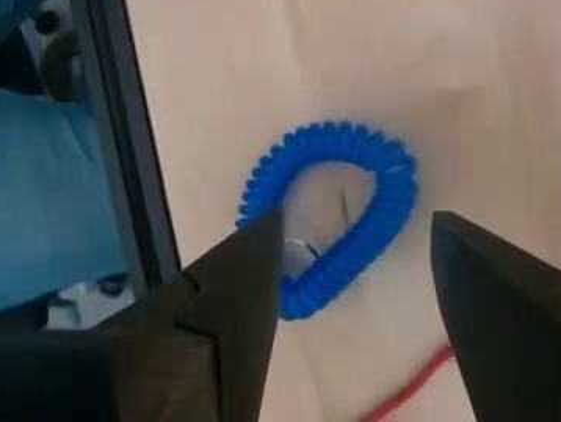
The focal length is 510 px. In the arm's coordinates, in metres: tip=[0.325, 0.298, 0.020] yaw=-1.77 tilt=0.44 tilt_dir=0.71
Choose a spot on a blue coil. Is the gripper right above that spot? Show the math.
Blue coil: at (345, 141)
Spot straight below the gripper: (389, 209)
Gap right in the image ≈ -0.013 m
Gap up in the image ≈ 0.017 m
Image right, in the arm's axes = (cos(yaw), sin(yaw)) = (cos(-1.77), sin(-1.77)) = (-0.198, -0.980)
Image up, in the arm's axes = (-sin(yaw), cos(yaw)) = (0.980, -0.198)
Move = gap right × image right + gap up × image up = -0.013 × (-0.198, -0.980) + 0.017 × (0.980, -0.198) = (0.019, 0.009) m
Goal = tip + move = (0.325, 0.298) + (0.019, 0.009) = (0.344, 0.307) m
Distance to move = √(0.019² + 0.009²) = 0.021 m
Lined up (within 0.02 m)? 0.021 ≥ 0.02, so no
